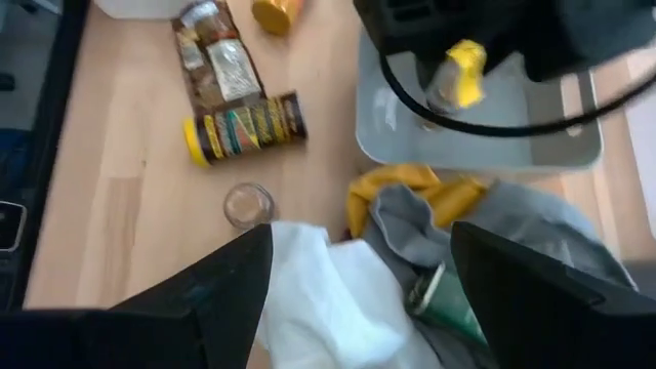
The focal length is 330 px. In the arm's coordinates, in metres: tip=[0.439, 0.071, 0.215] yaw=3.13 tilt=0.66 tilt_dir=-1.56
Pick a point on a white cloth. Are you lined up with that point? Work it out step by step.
White cloth: pixel (328, 292)
Spot straight below the gripper: (345, 262)
Offset right in the picture ≈ -0.010 m
Offset up in the picture ≈ -0.017 m
Picture right, in the arm's axes = (cos(yaw), sin(yaw)) = (cos(3.13), sin(3.13)) = (-1.000, 0.012)
Picture up, in the arm's axes = (-sin(yaw), cos(yaw)) = (-0.012, -1.000)
Move = offset right · picture right + offset up · picture up = -0.010 · (-1.000, 0.012) + (-0.017) · (-0.012, -1.000) = (0.010, 0.017) m
New position = tip + move = (0.439, 0.071) + (0.010, 0.017) = (0.449, 0.088) m
Distance to move = √(0.010² + 0.017²) = 0.01972 m
Lined up (within 0.02 m)? 0.01972 < 0.02, so yes
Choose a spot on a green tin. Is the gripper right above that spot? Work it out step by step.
Green tin: pixel (441, 297)
Spot straight below the gripper: (345, 262)
Offset right in the picture ≈ 0.051 m
Offset up in the picture ≈ -0.019 m
Picture right, in the arm's axes = (cos(yaw), sin(yaw)) = (cos(3.13), sin(3.13)) = (-1.000, 0.012)
Picture up, in the arm's axes = (-sin(yaw), cos(yaw)) = (-0.012, -1.000)
Move = offset right · picture right + offset up · picture up = 0.051 · (-1.000, 0.012) + (-0.019) · (-0.012, -1.000) = (-0.051, 0.020) m
New position = tip + move = (0.439, 0.071) + (-0.051, 0.020) = (0.388, 0.091) m
Distance to move = √((-0.051)² + 0.020²) = 0.055 m
Lined up (within 0.02 m)? 0.055 ≥ 0.02, so no
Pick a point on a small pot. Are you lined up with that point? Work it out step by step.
Small pot: pixel (248, 203)
Spot straight below the gripper: (345, 262)
Offset right in the picture ≈ -0.077 m
Offset up in the picture ≈ 0.051 m
Picture right, in the arm's axes = (cos(yaw), sin(yaw)) = (cos(3.13), sin(3.13)) = (-1.000, 0.012)
Picture up, in the arm's axes = (-sin(yaw), cos(yaw)) = (-0.012, -1.000)
Move = offset right · picture right + offset up · picture up = -0.077 · (-1.000, 0.012) + 0.051 · (-0.012, -1.000) = (0.076, -0.052) m
New position = tip + move = (0.439, 0.071) + (0.076, -0.052) = (0.515, 0.019) m
Distance to move = √(0.076² + (-0.052)²) = 0.092 m
Lined up (within 0.02 m)? 0.092 ≥ 0.02, so no
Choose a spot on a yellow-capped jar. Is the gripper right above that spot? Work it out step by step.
Yellow-capped jar: pixel (246, 129)
Spot straight below the gripper: (345, 262)
Offset right in the picture ≈ -0.084 m
Offset up in the picture ≈ 0.121 m
Picture right, in the arm's axes = (cos(yaw), sin(yaw)) = (cos(3.13), sin(3.13)) = (-1.000, 0.012)
Picture up, in the arm's axes = (-sin(yaw), cos(yaw)) = (-0.012, -1.000)
Move = offset right · picture right + offset up · picture up = -0.084 · (-1.000, 0.012) + 0.121 · (-0.012, -1.000) = (0.083, -0.122) m
New position = tip + move = (0.439, 0.071) + (0.083, -0.122) = (0.522, -0.051) m
Distance to move = √(0.083² + (-0.122)²) = 0.148 m
Lined up (within 0.02 m)? 0.148 ≥ 0.02, so no
